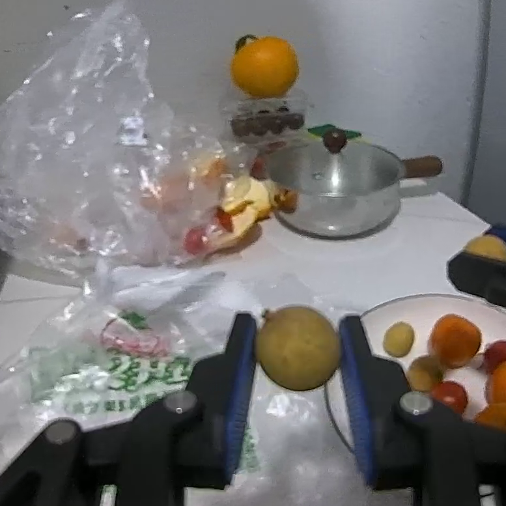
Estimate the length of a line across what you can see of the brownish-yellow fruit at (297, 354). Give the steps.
Actual span ≈ 2.5 cm
Edges: (297, 305), (297, 391)
Span in the image = 391 - 305 = 86 px
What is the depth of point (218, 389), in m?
0.084
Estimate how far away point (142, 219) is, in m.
0.348
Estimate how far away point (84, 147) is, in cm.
31.9
